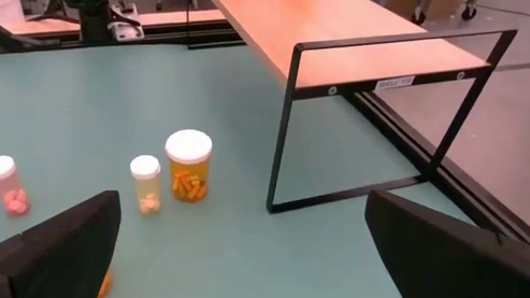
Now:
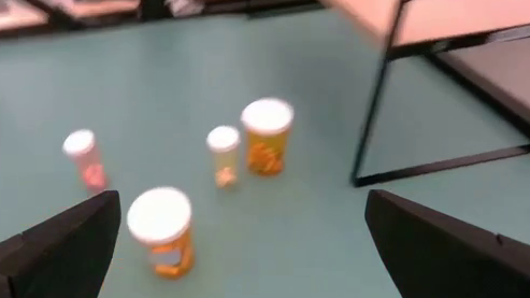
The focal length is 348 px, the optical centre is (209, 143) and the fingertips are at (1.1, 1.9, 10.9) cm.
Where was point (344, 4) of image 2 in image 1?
[257, 47]
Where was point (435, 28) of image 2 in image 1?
[330, 75]
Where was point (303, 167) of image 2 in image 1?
[225, 193]
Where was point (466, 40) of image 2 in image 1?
[358, 86]
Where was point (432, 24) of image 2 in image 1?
[327, 71]
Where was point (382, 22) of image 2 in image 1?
[287, 65]
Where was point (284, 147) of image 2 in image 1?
[206, 175]
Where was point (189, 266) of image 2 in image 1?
[106, 293]
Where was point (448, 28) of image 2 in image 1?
[341, 75]
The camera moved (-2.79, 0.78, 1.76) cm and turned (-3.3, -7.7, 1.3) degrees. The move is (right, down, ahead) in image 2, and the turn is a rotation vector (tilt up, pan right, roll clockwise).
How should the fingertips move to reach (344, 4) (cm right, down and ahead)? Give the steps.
In image 1: (257, 47)
Lens distortion: small
With the camera's turn undone = (257, 47) rotated by (3.3, 7.7, -1.3) degrees = (305, 20)
Parallax in x = 305 - 344 = -39 px
Pixels from centre = 305 - 209 = 96 px
Depth = (focal length · move right - pixels from centre · move ahead) / parallax = (348 · (-2.79) - 96 · 1.76) / (-39) = (-970.92 - 168.96) / (-39) = -1139.88 / (-39) = 29.2 cm
Right of the camera ≈ 11.5 cm
Down from the camera ≈ -11.8 cm
Offset = (right, down, depth) - fingertips = (11.5, -11.8, 29.2) - (1.1, 1.9, 10.9) = (10.4, -13.7, 18.3) cm
If I closed now, would that point be between the fingertips? no
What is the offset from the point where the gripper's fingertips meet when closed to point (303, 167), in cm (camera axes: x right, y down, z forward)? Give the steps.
In image 1: (225, 193)
Lens distortion: small
With the camera's turn undone = (225, 193) rotated by (3.3, 7.7, -1.3) degrees = (273, 172)
Parallax in x = 273 - 303 = -30 px
Pixels from centre = 273 - 209 = 64 px
Depth = (focal length · move right - pixels from centre · move ahead) / parallax = (348 · (-2.79) - 64 · 1.76) / (-30) = (-970.92 - 112.64) / (-30) = -1083.56 / (-30) = 36.1 cm
Right of the camera = (x - centre x) · depth / focal length = (303 - 209) · 36.1 / 348 = 9.8 cm
Down from the camera = (y - centre y) · depth / focal length = (167 - 143) · 36.1 / 348 = 2.5 cm
Offset = (right, down, depth) - fingertips = (9.8, 2.5, 36.1) - (1.1, 1.9, 10.9) = (8.7, 0.6, 25.2) cm
If I closed now, would that point be between the fingertips? no
